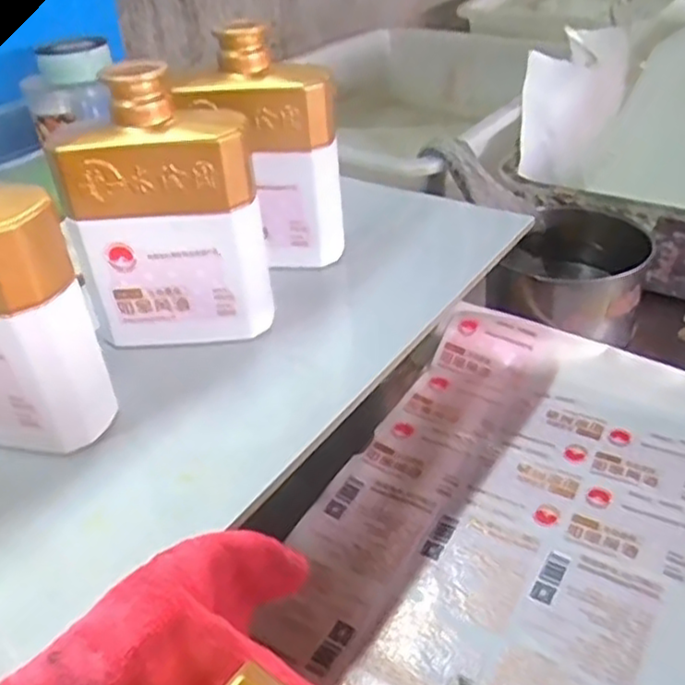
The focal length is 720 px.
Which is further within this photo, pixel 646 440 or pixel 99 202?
pixel 646 440

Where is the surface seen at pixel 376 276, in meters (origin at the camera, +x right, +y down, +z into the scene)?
(0.027, -0.053, 0.575)

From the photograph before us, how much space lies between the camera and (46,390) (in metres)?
0.359

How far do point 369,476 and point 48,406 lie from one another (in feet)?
0.785

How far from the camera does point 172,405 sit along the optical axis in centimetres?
43.5

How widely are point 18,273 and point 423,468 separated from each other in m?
0.311

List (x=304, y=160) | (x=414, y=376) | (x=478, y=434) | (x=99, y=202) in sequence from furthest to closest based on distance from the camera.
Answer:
(x=414, y=376), (x=478, y=434), (x=304, y=160), (x=99, y=202)

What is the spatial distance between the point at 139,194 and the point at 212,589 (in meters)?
0.222

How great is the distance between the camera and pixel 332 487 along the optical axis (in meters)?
0.516

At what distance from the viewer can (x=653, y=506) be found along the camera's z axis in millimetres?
476

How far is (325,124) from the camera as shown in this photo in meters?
0.483

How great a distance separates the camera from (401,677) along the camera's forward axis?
396 mm

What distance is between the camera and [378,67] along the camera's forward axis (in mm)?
1244

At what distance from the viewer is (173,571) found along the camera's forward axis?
29.5cm

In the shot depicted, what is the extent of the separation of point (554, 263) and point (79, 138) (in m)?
0.438

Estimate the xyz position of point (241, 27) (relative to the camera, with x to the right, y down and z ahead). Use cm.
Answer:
(-6.5, -20.2, 45.9)

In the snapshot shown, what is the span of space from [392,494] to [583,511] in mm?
129

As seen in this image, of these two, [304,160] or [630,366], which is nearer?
[304,160]

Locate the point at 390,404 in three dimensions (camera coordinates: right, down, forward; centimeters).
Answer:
(3.9, 5.1, 58.6)

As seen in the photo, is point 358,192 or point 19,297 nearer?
point 19,297

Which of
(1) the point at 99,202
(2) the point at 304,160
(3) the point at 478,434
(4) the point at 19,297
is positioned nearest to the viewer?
(4) the point at 19,297

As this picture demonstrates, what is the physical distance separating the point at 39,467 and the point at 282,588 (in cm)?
14.4

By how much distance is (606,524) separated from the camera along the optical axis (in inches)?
18.40
